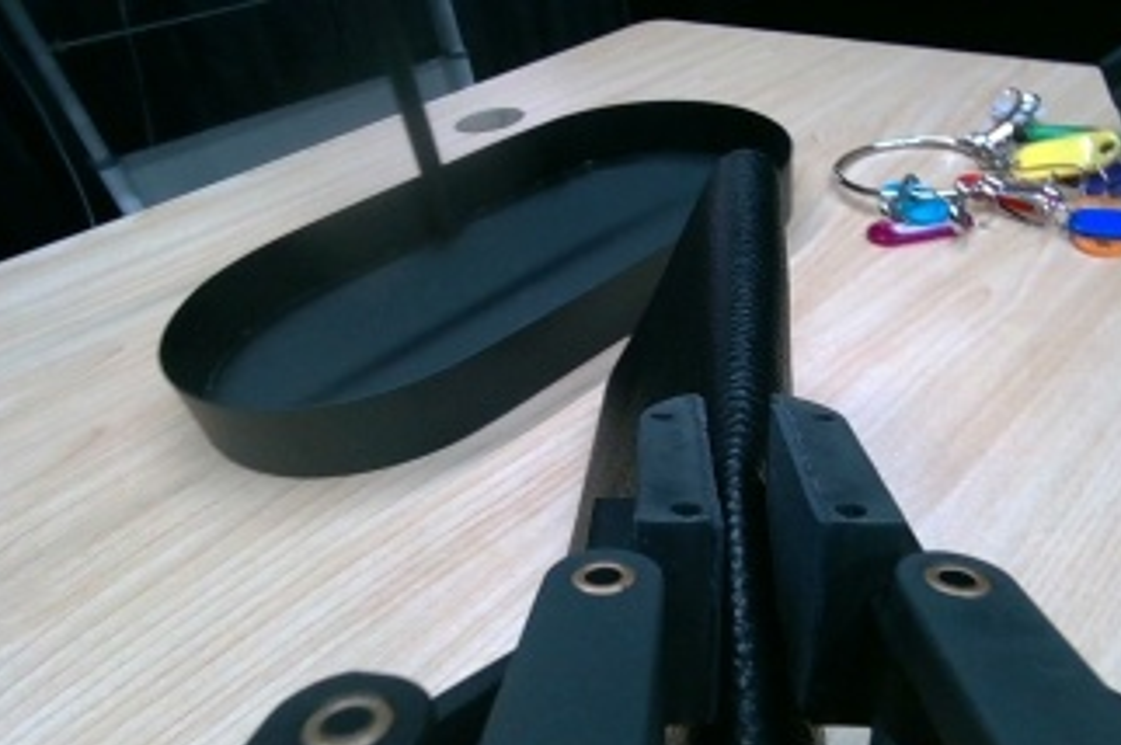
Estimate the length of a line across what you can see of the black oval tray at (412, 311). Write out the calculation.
Physical span ~ 27.9 cm
Edges: (196, 417), (789, 148)
Span in the image = sqrt((789 - 196)**2 + (417 - 148)**2) = 651 px
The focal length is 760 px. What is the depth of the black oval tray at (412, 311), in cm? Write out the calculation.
Distance from the camera = focal length * physical span / span in the image = 760 * 27.9 / 651 = 32.6 cm
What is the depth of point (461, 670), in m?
0.20
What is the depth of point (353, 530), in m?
0.24
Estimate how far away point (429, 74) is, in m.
1.67
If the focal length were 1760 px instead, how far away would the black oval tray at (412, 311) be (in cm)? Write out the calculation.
Distance from the camera = focal length * physical span / span in the image = 1760 * 27.9 / 651 = 75.4 cm
